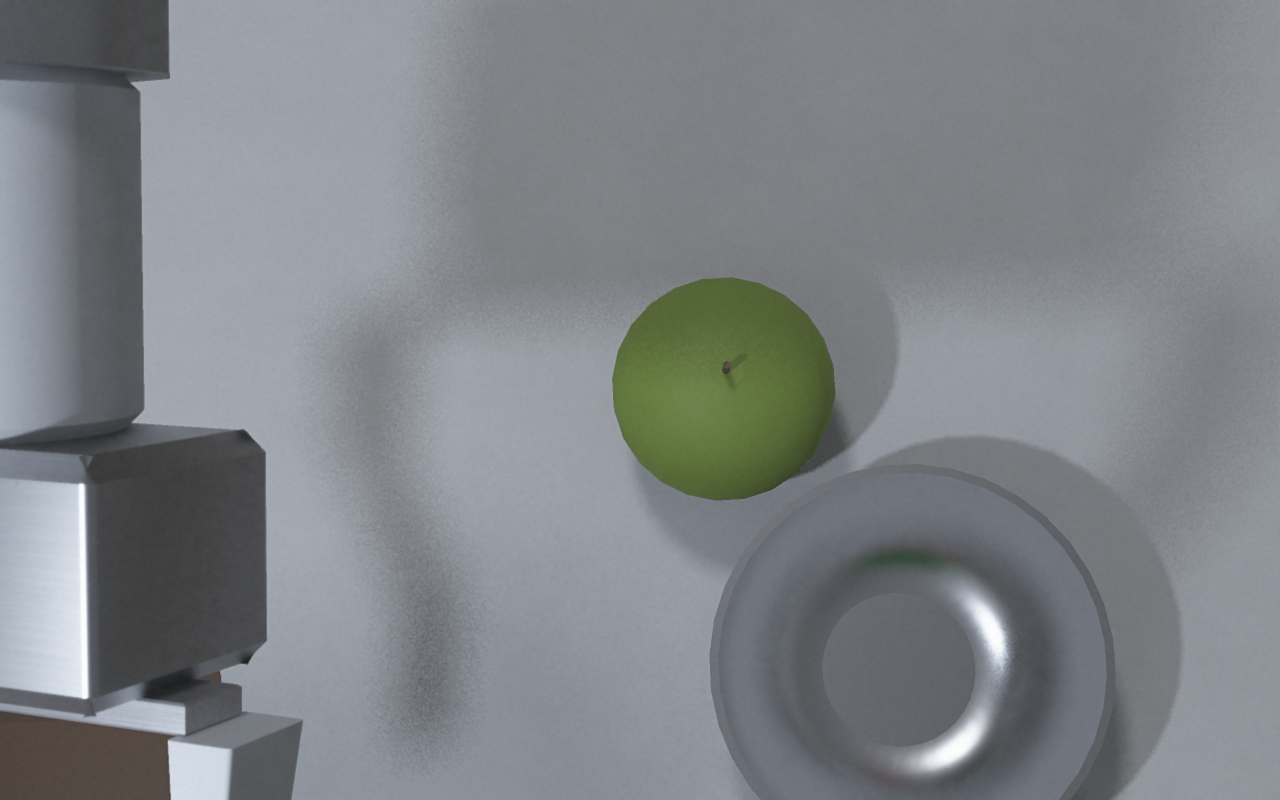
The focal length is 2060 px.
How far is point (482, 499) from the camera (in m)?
0.744
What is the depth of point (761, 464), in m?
0.687
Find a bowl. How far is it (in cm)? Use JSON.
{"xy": [912, 646], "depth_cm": 72.9}
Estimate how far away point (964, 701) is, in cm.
72.6
